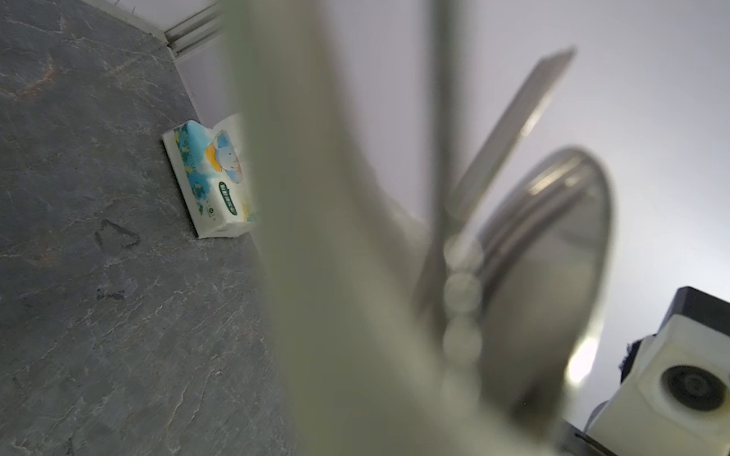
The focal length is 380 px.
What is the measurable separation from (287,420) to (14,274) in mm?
348

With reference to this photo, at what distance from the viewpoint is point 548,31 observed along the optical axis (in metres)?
0.595

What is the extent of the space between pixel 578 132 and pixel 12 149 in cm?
71.0

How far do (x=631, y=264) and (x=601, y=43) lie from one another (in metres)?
0.361

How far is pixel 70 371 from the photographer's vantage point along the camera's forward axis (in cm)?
35.5

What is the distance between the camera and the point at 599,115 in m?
0.590

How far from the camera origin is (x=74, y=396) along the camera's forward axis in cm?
35.0

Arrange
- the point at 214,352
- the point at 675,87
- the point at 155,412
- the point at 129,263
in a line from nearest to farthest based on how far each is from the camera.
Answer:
1. the point at 155,412
2. the point at 129,263
3. the point at 214,352
4. the point at 675,87

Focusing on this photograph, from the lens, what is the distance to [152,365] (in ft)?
1.377

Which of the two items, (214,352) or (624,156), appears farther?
(624,156)

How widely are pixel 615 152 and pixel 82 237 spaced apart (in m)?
0.729

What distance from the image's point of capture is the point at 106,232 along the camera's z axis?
437mm

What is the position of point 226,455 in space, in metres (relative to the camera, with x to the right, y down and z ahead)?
(-0.145, 0.231, 0.451)

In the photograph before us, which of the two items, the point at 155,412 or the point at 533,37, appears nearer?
the point at 155,412

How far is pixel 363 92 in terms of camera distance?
2.238ft

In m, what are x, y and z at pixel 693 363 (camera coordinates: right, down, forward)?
(0.120, 0.046, 0.121)

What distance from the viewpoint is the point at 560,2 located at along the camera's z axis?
58.6 cm

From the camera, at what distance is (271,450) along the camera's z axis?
51.3cm

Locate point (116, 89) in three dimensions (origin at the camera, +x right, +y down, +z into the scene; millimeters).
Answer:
(-303, -163, 533)

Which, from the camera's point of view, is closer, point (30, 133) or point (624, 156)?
point (30, 133)

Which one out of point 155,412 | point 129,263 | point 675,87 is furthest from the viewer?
point 675,87

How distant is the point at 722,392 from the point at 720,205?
2.155 feet

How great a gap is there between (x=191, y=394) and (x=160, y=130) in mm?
332
